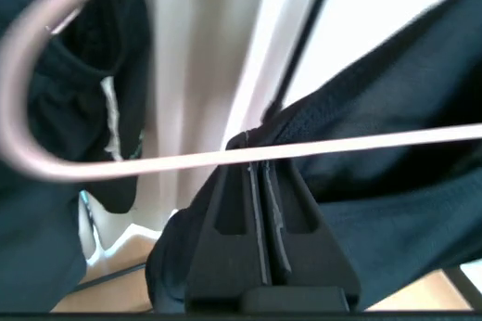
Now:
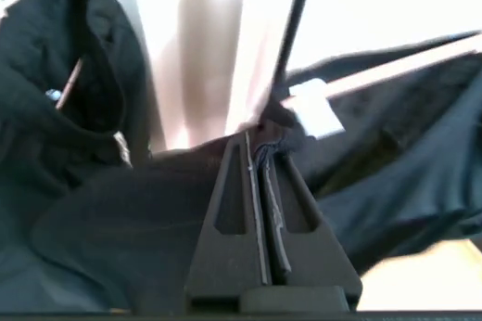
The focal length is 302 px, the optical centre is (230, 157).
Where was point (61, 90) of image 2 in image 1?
[54, 24]
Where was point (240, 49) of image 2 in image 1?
[251, 50]
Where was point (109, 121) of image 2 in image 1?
[103, 67]
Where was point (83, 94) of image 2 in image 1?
[79, 37]
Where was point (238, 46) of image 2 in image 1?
[250, 47]
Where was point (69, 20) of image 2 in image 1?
out of view
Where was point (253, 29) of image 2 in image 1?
[267, 30]
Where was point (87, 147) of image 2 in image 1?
[71, 82]
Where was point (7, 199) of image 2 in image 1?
out of view
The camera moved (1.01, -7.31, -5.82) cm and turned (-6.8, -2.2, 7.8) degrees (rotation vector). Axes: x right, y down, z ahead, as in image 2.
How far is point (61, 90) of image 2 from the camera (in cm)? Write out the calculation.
Same point in image 1: (54, 24)
Lens distortion: small
Without the rotation = (54, 24) rotated by (6.8, 2.2, -7.8) degrees = (41, 8)
Parallax in y = 8 - 90 = -82 px
Pixels from centre = 8 - 157 = -149 px
Depth = (focal length * move down - pixels from centre * move ahead) / parallax = (302 * (-7.31) - (-149) * (-5.82)) / (-82) = (-2207.62 - 867.18) / (-82) = -3074.8 / (-82) = 37.5 cm
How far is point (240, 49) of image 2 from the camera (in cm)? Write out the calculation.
Same point in image 1: (251, 50)
Lens distortion: small
Without the rotation = (251, 50) rotated by (6.8, 2.2, -7.8) degrees = (246, 5)
Parallax in y = 5 - 49 = -44 px
Pixels from centre = 5 - 157 = -152 px
Depth = (focal length * move down - pixels from centre * move ahead) / parallax = (302 * (-7.31) - (-152) * (-5.82)) / (-44) = (-2207.62 - 884.64) / (-44) = -3092.26 / (-44) = 70.3 cm
